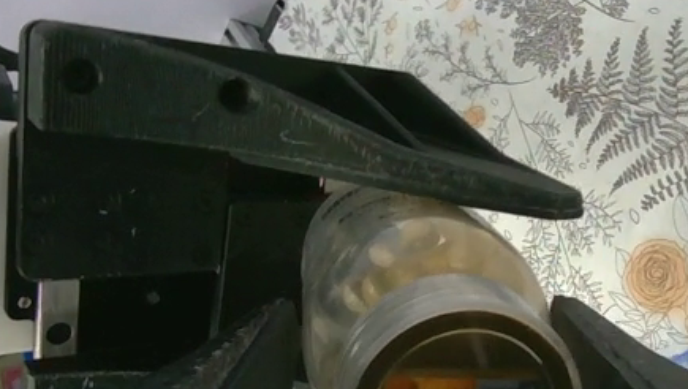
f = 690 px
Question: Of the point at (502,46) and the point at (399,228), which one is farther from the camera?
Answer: point at (502,46)

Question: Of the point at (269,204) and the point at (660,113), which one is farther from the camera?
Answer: point at (660,113)

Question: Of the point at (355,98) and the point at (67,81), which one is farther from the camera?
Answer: point at (355,98)

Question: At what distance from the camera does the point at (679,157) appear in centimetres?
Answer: 34.7

